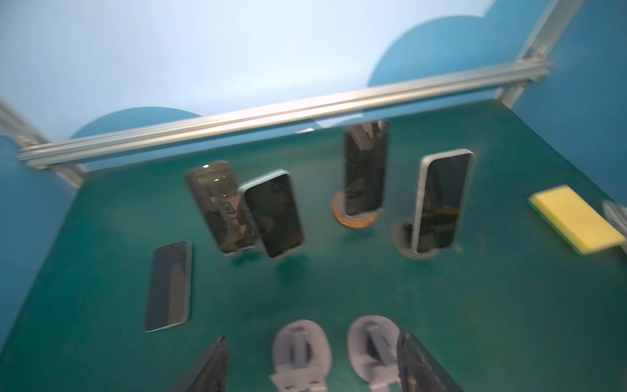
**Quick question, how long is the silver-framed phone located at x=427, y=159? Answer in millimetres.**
142 millimetres

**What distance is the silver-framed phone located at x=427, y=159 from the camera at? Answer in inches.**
11.1 inches

